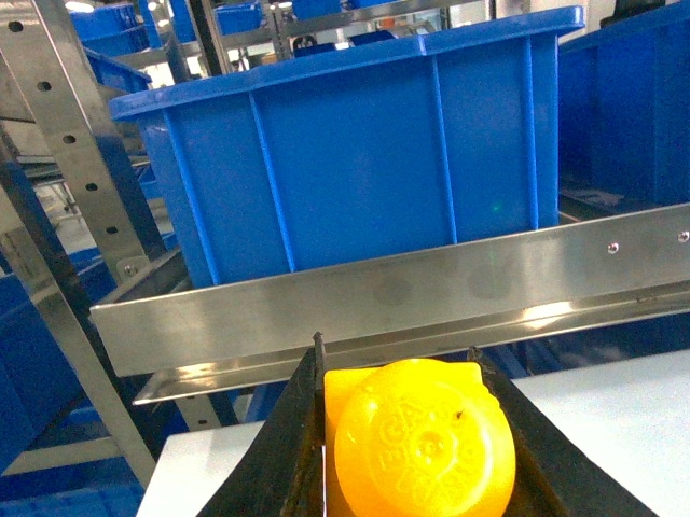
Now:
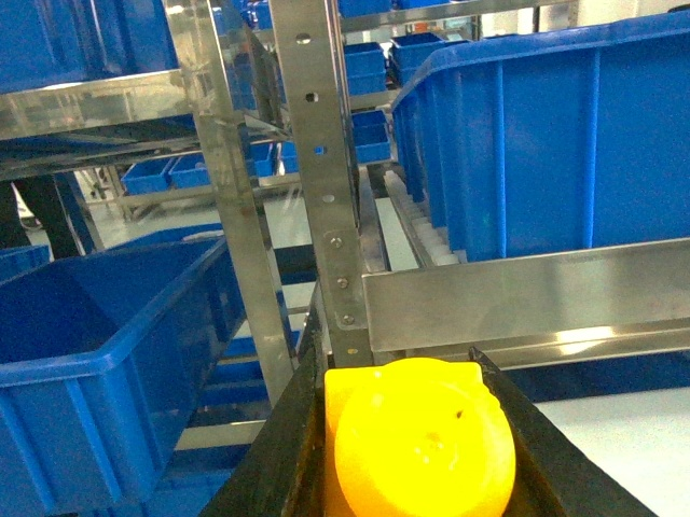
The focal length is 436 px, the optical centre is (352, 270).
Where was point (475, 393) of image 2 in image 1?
on the gripper
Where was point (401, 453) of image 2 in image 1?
moved
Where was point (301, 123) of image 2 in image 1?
[66, 163]
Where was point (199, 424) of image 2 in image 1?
[43, 446]
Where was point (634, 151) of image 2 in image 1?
[325, 183]
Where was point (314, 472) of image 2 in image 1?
on the gripper
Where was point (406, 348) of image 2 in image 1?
[158, 376]
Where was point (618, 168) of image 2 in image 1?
[314, 200]
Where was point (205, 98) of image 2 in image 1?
out of view
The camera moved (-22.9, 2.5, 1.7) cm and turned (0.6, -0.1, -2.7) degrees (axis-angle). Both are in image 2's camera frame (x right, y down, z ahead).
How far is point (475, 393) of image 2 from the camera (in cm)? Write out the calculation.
Match in image 1: it moves with the camera, so can't triangulate
Depth by eye: about 7.1 cm
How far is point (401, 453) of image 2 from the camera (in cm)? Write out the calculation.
Match in image 1: it moved, so can't triangulate
Depth by eye: about 6.4 cm
